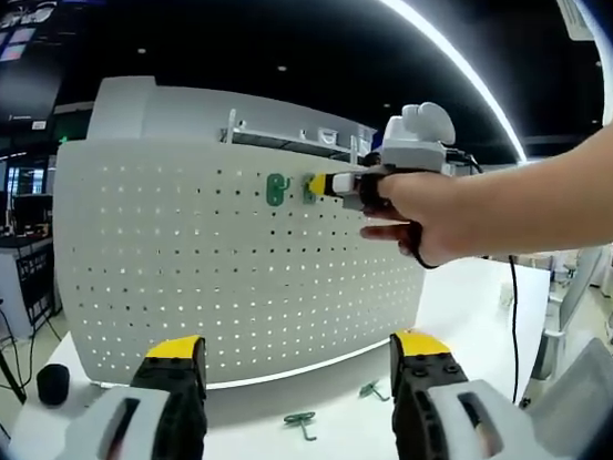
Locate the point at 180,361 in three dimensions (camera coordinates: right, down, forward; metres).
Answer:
(-0.050, 0.054, 0.074)

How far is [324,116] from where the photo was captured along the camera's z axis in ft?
10.512

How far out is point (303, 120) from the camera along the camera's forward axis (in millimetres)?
3046

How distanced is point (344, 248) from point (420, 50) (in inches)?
103.92

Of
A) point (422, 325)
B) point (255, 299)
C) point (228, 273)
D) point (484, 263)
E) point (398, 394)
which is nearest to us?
point (398, 394)

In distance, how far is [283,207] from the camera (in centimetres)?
32.5

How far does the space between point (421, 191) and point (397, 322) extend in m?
0.421

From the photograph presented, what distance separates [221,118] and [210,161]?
2750 mm

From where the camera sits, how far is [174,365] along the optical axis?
70mm

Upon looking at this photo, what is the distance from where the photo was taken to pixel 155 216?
0.243 m

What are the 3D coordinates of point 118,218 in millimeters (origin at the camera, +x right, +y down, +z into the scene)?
(-229, -13, 218)

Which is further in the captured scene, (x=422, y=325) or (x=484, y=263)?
(x=484, y=263)

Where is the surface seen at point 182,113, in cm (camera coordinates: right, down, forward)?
(-147.6, -140.2, 227.9)

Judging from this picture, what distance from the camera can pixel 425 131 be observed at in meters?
0.191

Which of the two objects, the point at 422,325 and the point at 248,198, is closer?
the point at 248,198

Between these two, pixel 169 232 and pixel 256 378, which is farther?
pixel 256 378

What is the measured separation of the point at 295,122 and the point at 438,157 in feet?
10.317

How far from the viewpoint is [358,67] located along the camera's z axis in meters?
2.193

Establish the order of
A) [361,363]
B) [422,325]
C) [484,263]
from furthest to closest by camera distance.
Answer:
[484,263] → [422,325] → [361,363]

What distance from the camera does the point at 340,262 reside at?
38.6 cm

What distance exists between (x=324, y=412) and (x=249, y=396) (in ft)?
0.387

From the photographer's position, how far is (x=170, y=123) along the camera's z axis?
222.3 cm

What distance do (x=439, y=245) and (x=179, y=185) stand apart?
11.22 inches
